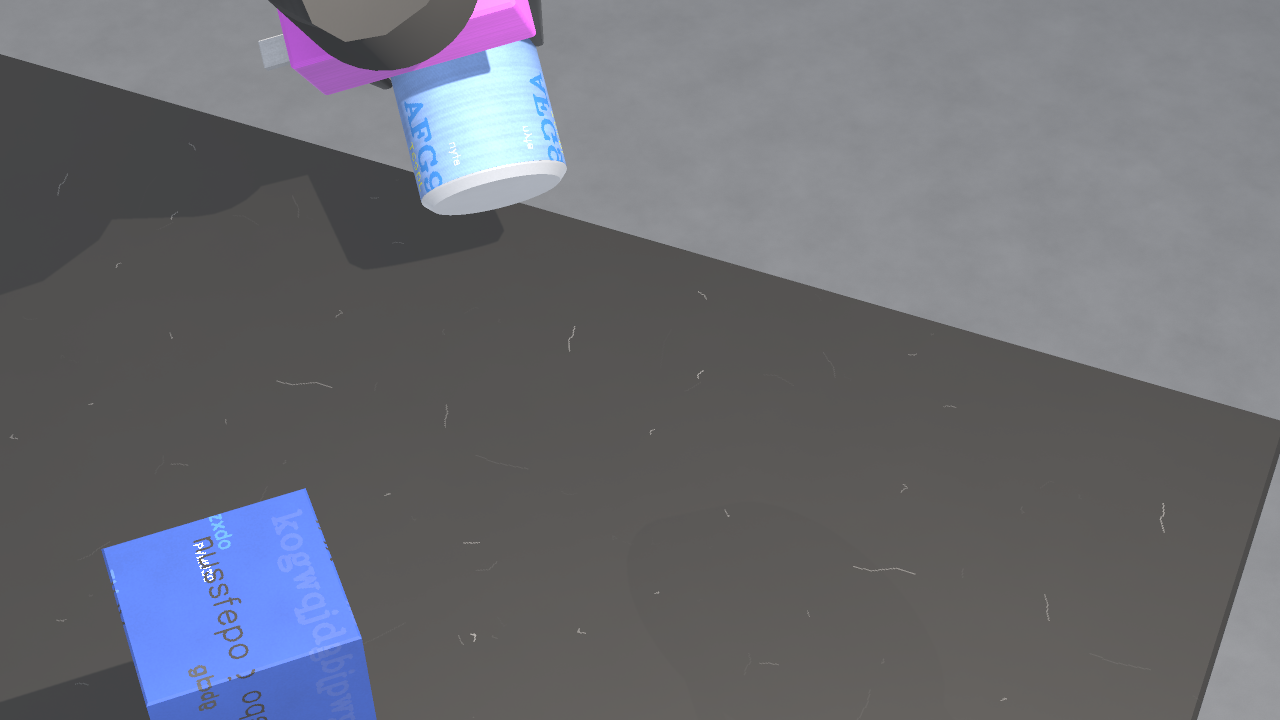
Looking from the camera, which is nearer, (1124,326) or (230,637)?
(230,637)

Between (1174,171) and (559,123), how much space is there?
0.58m

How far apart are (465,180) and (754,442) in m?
0.19

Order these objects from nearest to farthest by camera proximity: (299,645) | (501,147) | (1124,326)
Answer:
1. (299,645)
2. (501,147)
3. (1124,326)

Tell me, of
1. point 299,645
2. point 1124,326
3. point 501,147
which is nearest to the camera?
point 299,645

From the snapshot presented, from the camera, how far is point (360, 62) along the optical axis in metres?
0.84

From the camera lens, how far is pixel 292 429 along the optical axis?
1.06 m

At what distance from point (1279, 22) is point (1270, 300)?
0.40 meters

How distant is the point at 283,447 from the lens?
41.39 inches

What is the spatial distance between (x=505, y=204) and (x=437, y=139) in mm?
61

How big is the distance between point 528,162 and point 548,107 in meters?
0.04

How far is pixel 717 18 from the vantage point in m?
2.27

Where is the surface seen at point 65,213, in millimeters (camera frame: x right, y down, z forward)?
(-296, -75, 1163)

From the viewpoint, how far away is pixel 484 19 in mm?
861

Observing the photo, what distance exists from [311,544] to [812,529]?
0.31 metres

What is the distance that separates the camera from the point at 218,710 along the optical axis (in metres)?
0.74

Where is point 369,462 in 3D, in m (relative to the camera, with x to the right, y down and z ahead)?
(-0.125, 0.047, 1.044)

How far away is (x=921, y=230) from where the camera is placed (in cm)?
205.6

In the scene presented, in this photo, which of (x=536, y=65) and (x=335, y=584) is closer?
(x=335, y=584)

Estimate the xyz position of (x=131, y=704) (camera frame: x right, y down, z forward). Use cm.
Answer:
(-21.5, 14.6, 95.5)

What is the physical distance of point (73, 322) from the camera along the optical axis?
43.67 inches

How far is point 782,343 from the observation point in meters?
1.09
